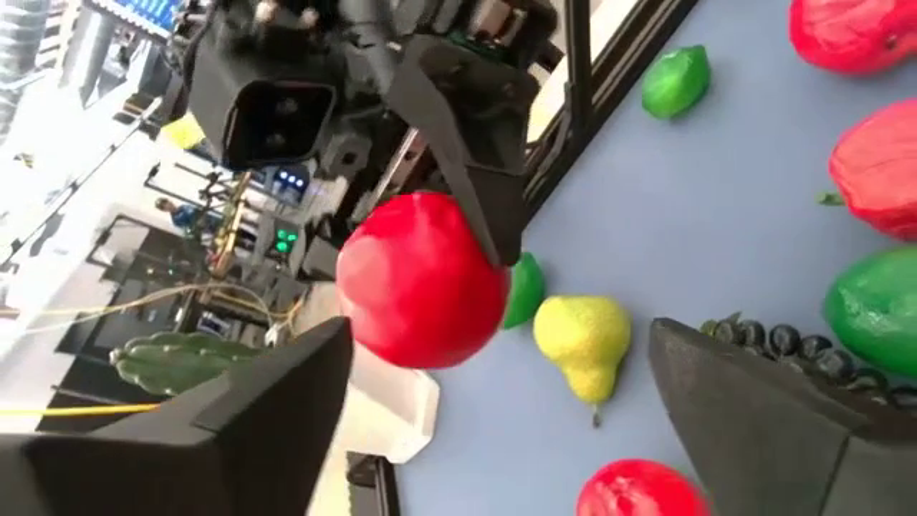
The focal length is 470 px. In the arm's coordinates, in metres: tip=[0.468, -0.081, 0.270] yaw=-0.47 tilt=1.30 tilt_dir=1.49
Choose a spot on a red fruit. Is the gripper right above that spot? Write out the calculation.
Red fruit: at (421, 285)
Going straight down, the gripper lands: right of the image
Offset right in the image ≈ -0.033 m
Offset up in the image ≈ 0.038 m
Image right, in the arm's axes = (cos(yaw), sin(yaw)) = (cos(-0.47), sin(-0.47)) = (0.892, -0.453)
Image up, in the arm's axes = (-sin(yaw), cos(yaw)) = (0.453, 0.892)
Move = offset right × image right + offset up × image up = -0.033 × (0.892, -0.453) + 0.038 × (0.453, 0.892) = (-0.012, 0.049) m
Goal = tip + move = (0.468, -0.081) + (-0.012, 0.049) = (0.456, -0.032) m
Length of the move = √((-0.012)² + 0.049²) = 0.050 m
Lined up (within 0.02 m)? 0.050 ≥ 0.02, so no
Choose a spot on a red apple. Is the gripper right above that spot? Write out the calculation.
Red apple: at (851, 35)
Going straight down, the gripper lands: right of the image
Offset right in the image ≈ 0.123 m (measured in the arm's xy plane; from this camera angle, the point appears left of the landing spot)
Offset up in the image ≈ 0.242 m
Image right, in the arm's axes = (cos(yaw), sin(yaw)) = (cos(-0.47), sin(-0.47)) = (0.892, -0.453)
Image up, in the arm's axes = (-sin(yaw), cos(yaw)) = (0.453, 0.892)
Move = offset right × image right + offset up × image up = 0.123 × (0.892, -0.453) + 0.242 × (0.453, 0.892) = (0.219, 0.160) m
Goal = tip + move = (0.468, -0.081) + (0.219, 0.160) = (0.687, 0.079) m
Length of the move = √(0.219² + 0.160²) = 0.271 m
Lined up (within 0.02 m)? 0.271 ≥ 0.02, so no
